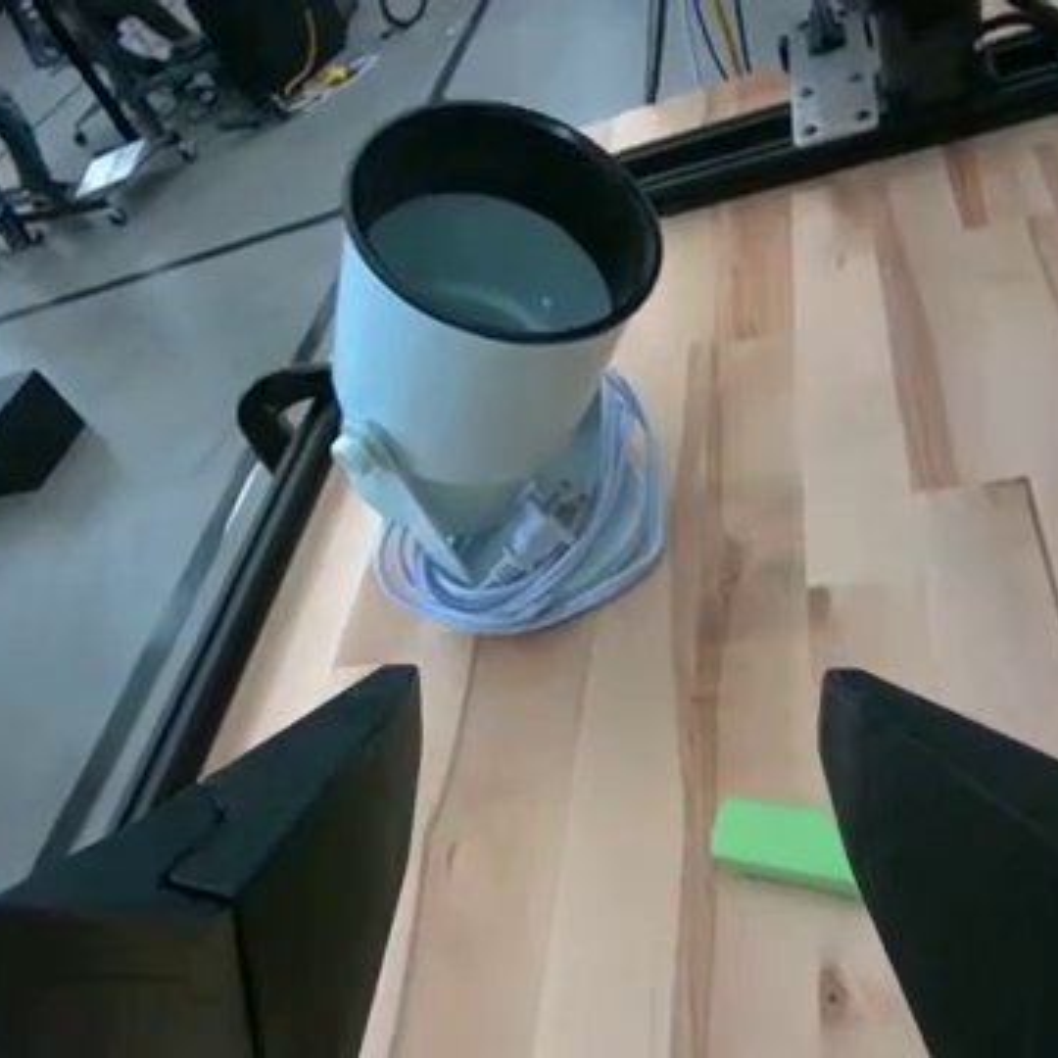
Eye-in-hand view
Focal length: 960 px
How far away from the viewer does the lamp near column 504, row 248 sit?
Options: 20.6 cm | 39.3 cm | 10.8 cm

39.3 cm

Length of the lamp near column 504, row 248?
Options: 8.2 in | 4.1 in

8.2 in

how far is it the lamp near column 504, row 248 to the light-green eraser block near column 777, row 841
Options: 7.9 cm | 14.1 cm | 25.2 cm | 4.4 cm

25.2 cm

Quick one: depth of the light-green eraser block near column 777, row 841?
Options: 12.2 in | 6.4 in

12.2 in

